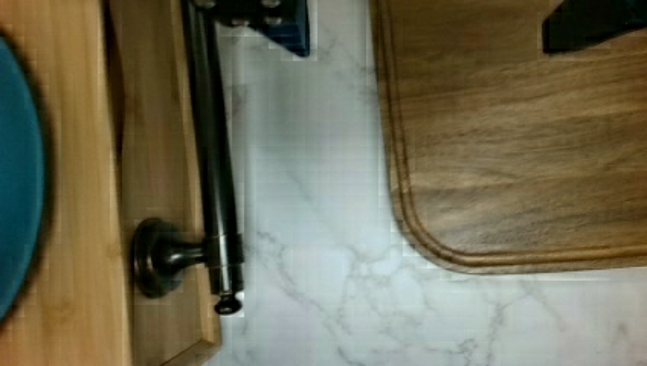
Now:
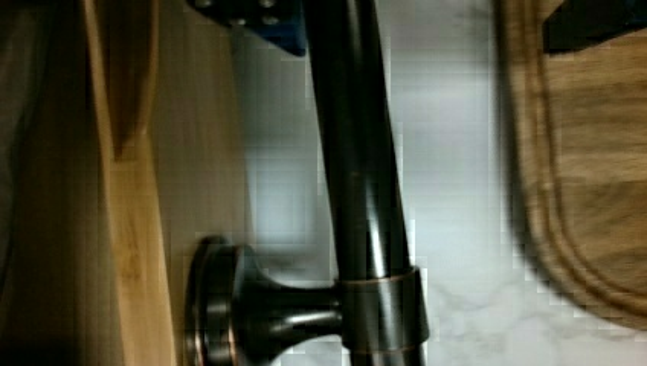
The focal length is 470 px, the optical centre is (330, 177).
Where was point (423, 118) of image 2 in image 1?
[343, 152]
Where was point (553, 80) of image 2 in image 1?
[409, 131]
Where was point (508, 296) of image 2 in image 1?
[392, 255]
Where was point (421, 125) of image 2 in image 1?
[342, 157]
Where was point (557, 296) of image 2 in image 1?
[419, 254]
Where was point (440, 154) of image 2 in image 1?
[353, 173]
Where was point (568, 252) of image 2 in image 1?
[417, 227]
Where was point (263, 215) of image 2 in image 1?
[254, 209]
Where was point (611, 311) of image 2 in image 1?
[441, 261]
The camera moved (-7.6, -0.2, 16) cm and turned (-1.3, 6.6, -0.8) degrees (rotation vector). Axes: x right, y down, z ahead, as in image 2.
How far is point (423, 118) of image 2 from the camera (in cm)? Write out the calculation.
Match in image 1: (343, 152)
Lens distortion: small
Corrected for the turn = (343, 152) rotated by (1.3, -6.6, 0.8) degrees = (289, 141)
Parallax in x = 289 − 423 = -134 px
Pixels from centre = 289 − 330 = -41 px
Depth = (focal length × move right − pixels from centre × move ahead) / parallax = (470 × (-7.6) − (-41) × 16) / (-134) = (-3572 − (-656)) / (-134) = -2916 / (-134) = 21.8 cm
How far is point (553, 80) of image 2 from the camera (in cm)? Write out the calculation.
Match in image 1: (409, 131)
Lens distortion: small
Corrected for the turn = (409, 131) rotated by (1.3, -6.6, 0.8) degrees = (355, 122)
Parallax in x = 355 − 553 = -198 px
Pixels from centre = 355 − 330 = 25 px
Depth = (focal length × move right − pixels from centre × move ahead) / parallax = (470 × (-7.6) − 25 × 16) / (-198) = (-3572 − 400) / (-198) = -3972 / (-198) = 20.1 cm
